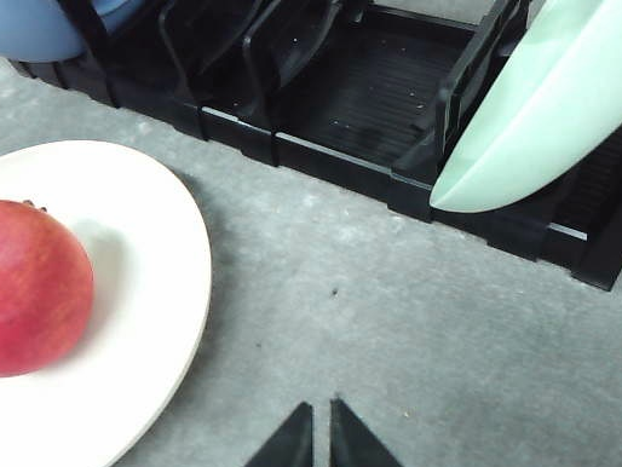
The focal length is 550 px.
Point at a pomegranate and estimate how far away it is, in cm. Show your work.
Location: (3, 289)
Edge pixels: (8, 200), (8, 376)
Size in pixels = 376 − 200 = 176 px
True size ≈ 7.5 cm
Depth = focal length × true size ÷ size in pixels = 550 × 7.5 ÷ 176 = 23.4 cm
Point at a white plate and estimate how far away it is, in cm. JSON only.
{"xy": [142, 304], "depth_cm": 27.3}
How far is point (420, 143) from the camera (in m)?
0.26
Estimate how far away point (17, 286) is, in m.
0.22
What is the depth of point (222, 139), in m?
0.31
